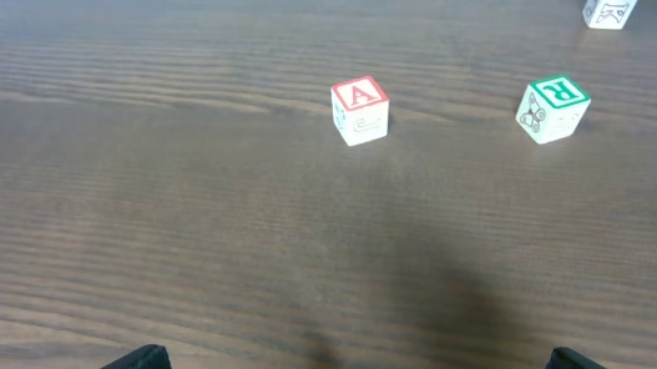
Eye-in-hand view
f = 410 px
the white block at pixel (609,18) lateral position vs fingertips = right: 22.3 cm
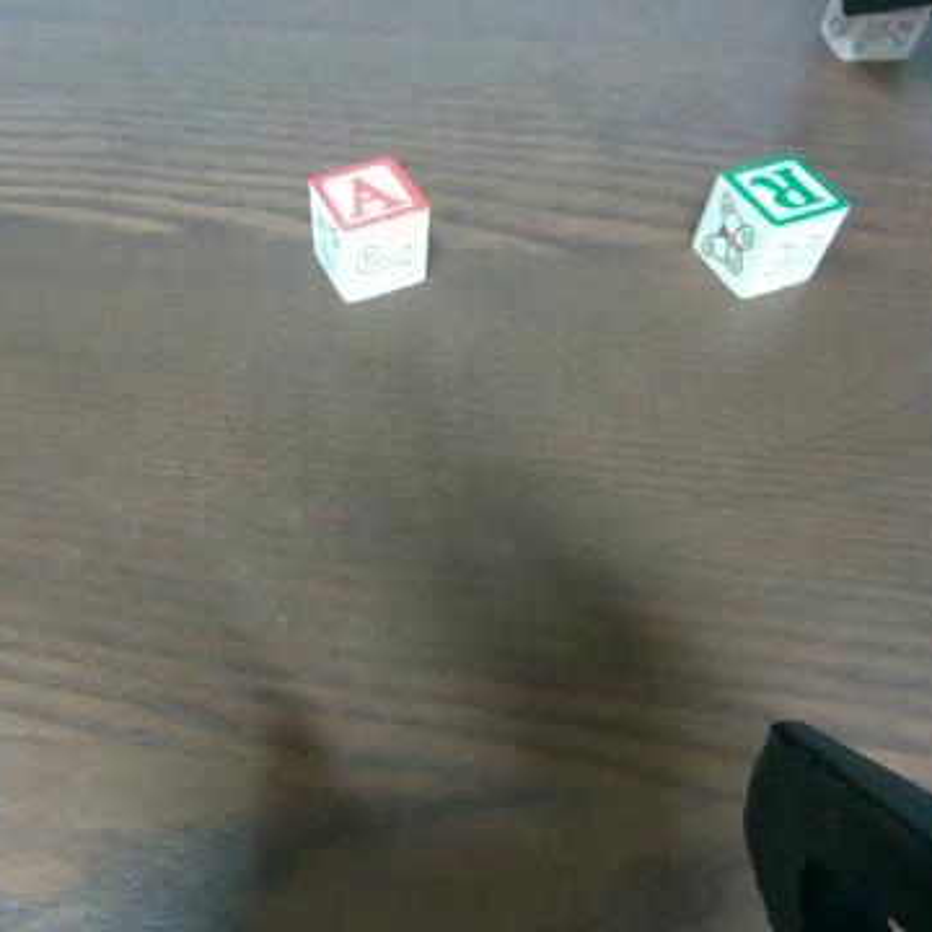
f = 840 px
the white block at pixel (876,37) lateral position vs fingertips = right: 22.0 cm
